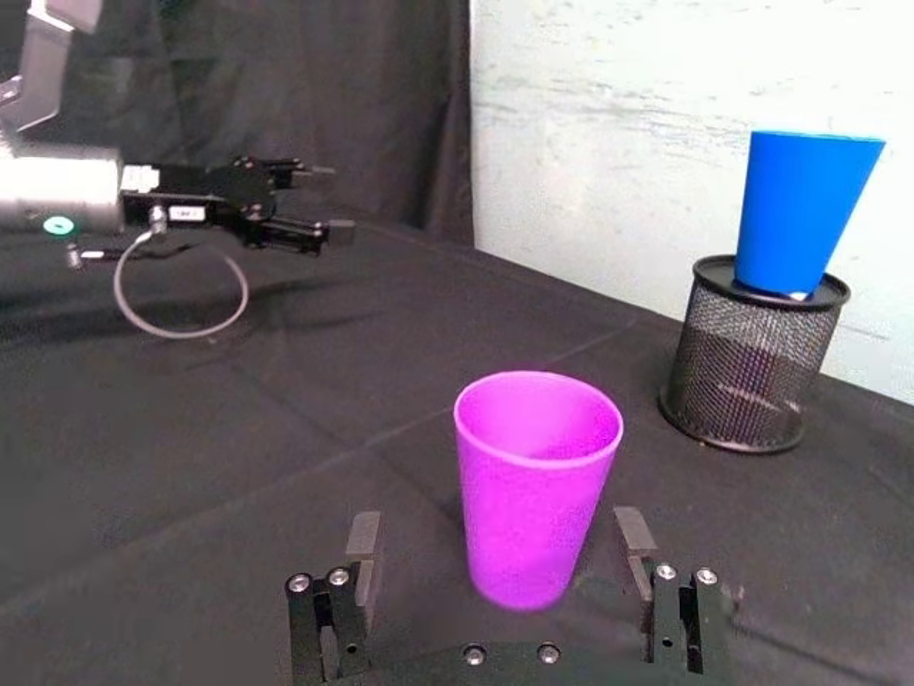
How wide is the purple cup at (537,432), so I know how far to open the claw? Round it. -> 5cm.
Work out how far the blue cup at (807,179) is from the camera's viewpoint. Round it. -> 28cm.
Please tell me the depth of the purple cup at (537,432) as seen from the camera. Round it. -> 24cm.
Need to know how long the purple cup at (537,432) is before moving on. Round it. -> 10cm.
